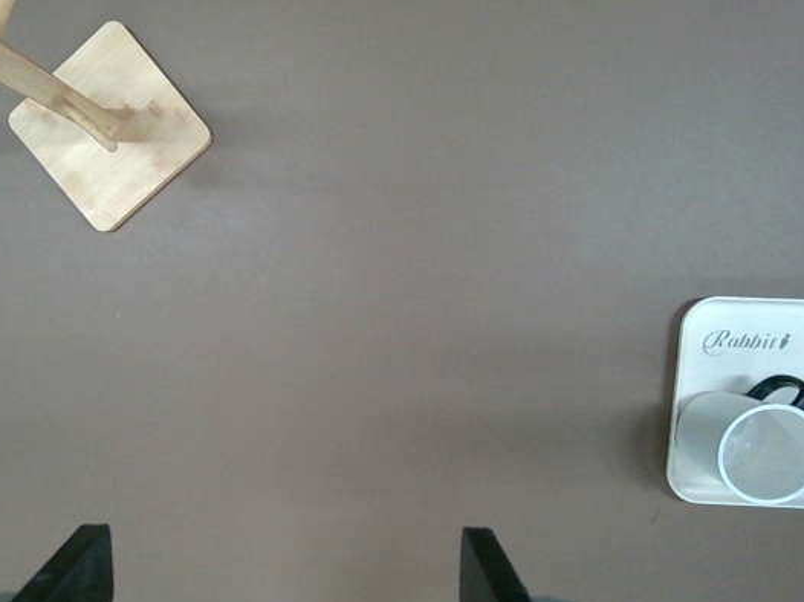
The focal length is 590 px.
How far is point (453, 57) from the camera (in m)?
0.601
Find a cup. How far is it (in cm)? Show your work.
Position in the image: (743, 440)
Edges: (741, 394), (741, 497)
Size in the image = 497 − 394 = 103 px
Physical size ≈ 9.8 cm
Depth = focal length × physical size / size in the image = 590 × 9.8 / 103 = 56.1 cm
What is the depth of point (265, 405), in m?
0.649
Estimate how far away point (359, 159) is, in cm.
61.7
